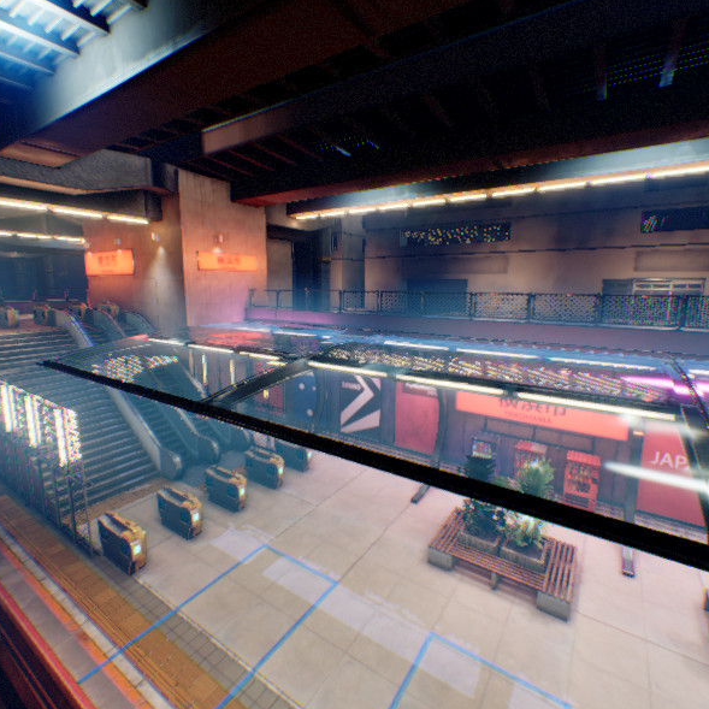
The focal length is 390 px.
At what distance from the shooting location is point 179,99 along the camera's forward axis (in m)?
10.6

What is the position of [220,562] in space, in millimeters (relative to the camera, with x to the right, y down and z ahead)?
(-4250, 6590, 12393)

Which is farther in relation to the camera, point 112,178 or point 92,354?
point 112,178

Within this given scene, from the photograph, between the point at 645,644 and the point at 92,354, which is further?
the point at 92,354

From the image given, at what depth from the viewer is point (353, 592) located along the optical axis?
11.2 metres

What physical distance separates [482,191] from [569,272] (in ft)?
54.1

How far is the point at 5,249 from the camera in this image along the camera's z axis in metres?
43.7

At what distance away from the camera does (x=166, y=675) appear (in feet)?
29.2

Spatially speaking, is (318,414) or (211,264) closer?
(318,414)

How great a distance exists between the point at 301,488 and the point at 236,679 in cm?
820

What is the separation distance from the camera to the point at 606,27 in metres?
10.2

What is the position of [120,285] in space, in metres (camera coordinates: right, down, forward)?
(-16.09, -4.76, 26.31)

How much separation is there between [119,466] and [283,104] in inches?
688

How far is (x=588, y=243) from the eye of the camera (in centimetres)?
3192

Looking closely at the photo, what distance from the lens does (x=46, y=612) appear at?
10.6 metres

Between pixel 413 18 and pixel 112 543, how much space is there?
16.1 metres

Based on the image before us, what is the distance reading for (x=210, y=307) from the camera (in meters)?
23.7

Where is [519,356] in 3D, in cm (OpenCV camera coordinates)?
(423, 5, 993)

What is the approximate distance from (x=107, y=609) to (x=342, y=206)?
2366 centimetres

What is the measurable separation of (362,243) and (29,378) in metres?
39.7

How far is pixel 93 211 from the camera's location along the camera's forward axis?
19417 mm

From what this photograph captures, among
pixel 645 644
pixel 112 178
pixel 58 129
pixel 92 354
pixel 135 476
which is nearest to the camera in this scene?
pixel 645 644

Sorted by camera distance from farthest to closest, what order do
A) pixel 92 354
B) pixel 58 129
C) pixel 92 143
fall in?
pixel 92 143, pixel 58 129, pixel 92 354
